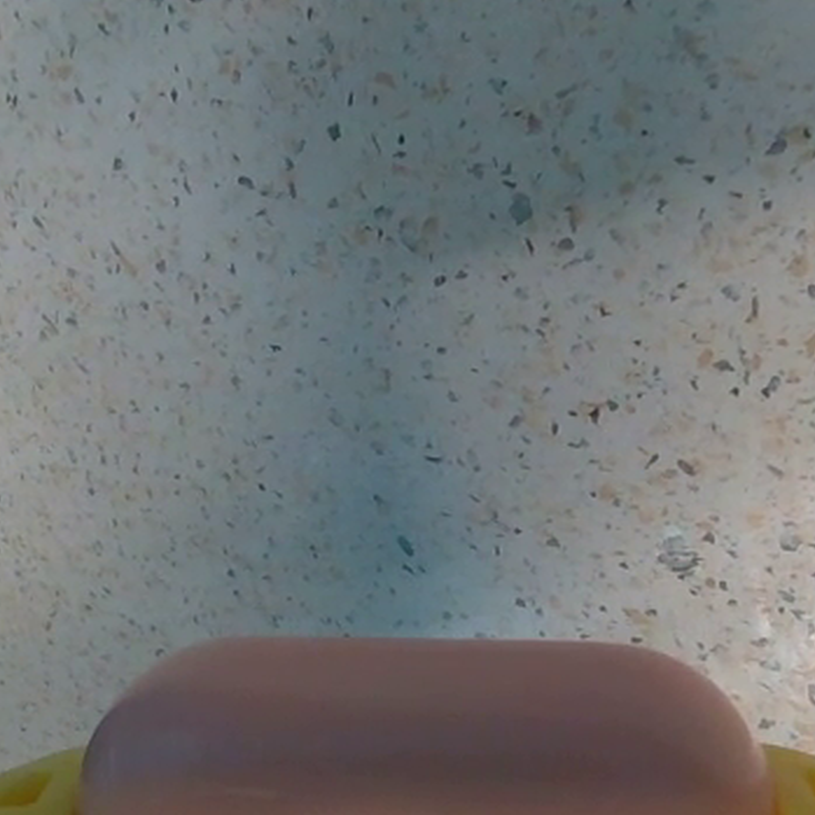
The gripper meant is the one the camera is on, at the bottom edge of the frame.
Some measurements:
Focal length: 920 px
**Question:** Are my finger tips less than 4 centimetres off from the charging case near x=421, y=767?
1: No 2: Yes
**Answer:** 2

